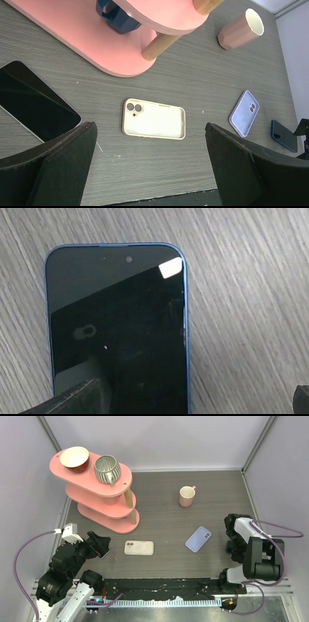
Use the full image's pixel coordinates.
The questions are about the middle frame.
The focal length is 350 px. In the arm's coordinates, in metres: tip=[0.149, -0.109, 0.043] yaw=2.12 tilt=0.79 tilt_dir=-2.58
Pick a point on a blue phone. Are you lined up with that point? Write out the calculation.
Blue phone: at (119, 373)
Going straight down, the gripper lands at: (198, 381)
Offset right in the picture ≈ -0.042 m
Offset up in the picture ≈ 0.004 m
Picture right, in the arm's axes = (cos(yaw), sin(yaw)) = (cos(2.12), sin(2.12)) = (-0.522, 0.853)
Picture up, in the arm's axes = (-sin(yaw), cos(yaw)) = (-0.853, -0.522)
Move = offset right · picture right + offset up · picture up = -0.042 · (-0.522, 0.853) + 0.004 · (-0.853, -0.522) = (0.019, -0.038) m
Goal = tip + move = (0.149, -0.109) + (0.019, -0.038) = (0.168, -0.147) m
Distance to move = √(0.019² + (-0.038)²) = 0.042 m
Lined up (within 0.02 m)? 0.042 ≥ 0.02, so no
